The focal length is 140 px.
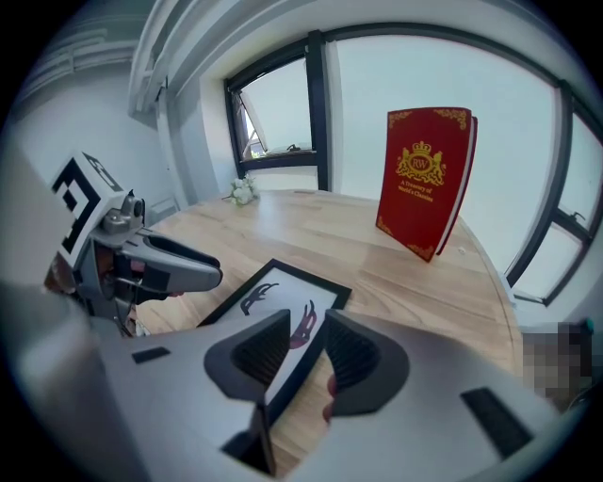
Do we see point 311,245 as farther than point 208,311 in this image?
Yes

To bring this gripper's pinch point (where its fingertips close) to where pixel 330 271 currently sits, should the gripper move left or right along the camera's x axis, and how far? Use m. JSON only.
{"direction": "right", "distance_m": 0.048}

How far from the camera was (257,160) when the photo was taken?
1141 millimetres

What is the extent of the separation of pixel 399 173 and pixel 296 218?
0.297 metres

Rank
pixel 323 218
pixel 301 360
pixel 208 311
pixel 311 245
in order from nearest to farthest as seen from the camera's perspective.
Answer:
1. pixel 301 360
2. pixel 208 311
3. pixel 311 245
4. pixel 323 218

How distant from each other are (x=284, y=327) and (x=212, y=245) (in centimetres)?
34.8

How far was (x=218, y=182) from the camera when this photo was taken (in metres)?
1.120

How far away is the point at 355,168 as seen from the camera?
864 mm

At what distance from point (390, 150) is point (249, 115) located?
4.962 feet

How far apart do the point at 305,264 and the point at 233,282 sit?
13.5cm

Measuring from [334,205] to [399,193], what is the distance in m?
0.260

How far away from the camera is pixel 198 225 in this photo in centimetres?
47.0

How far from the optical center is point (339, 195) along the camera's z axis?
1.976 ft

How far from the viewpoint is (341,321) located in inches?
3.34

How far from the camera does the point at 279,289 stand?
20.4 cm

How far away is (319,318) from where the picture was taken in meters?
0.161

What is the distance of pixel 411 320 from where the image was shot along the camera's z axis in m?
0.147

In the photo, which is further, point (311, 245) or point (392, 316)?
point (311, 245)

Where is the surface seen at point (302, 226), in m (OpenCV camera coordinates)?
(-0.010, -0.035, 0.383)

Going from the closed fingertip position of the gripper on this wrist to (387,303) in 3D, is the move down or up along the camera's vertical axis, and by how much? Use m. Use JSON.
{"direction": "down", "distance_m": 0.038}

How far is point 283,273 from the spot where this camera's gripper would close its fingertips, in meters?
0.127

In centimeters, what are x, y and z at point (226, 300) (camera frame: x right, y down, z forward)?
(-11.9, 9.2, 18.6)

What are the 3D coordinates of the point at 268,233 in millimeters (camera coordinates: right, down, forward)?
(-101, -14, 365)

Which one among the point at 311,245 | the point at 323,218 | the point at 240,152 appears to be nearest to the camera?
the point at 311,245

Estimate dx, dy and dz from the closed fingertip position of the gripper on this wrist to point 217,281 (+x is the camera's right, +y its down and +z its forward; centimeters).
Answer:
(-8.2, -1.1, 1.9)

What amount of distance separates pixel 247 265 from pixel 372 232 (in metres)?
0.297

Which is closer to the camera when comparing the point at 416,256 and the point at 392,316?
the point at 392,316
